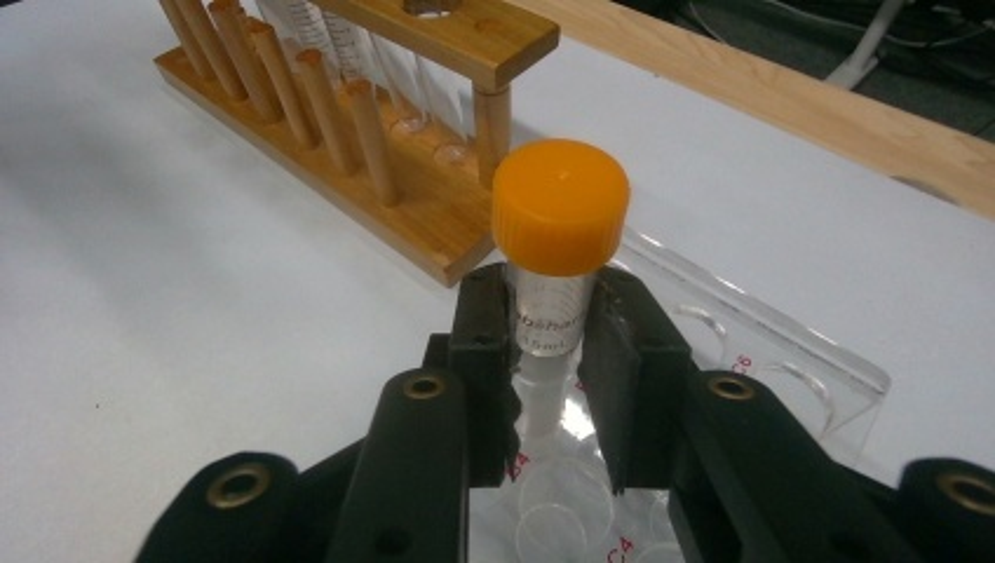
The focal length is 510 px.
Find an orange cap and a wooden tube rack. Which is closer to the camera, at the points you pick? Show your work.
Orange cap: pixel (562, 181), depth ≈ 6.3 cm
Wooden tube rack: pixel (489, 41), depth ≈ 16.7 cm
Compare the depths: 6.3 < 16.7
Closer: orange cap
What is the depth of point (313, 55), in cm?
18.9
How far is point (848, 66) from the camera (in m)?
1.298
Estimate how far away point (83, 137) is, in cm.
27.7
